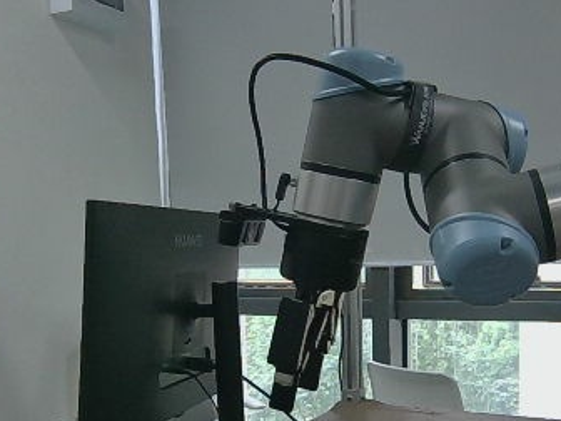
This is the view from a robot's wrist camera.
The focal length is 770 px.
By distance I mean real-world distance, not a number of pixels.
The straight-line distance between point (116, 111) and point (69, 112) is 24 cm.
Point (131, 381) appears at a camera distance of 103 cm.
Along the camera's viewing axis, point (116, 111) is 279 cm out.
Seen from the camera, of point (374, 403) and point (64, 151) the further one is point (64, 151).
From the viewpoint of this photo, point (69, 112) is 257 cm away.
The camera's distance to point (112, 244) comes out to 98 cm.
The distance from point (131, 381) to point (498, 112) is 61 cm.
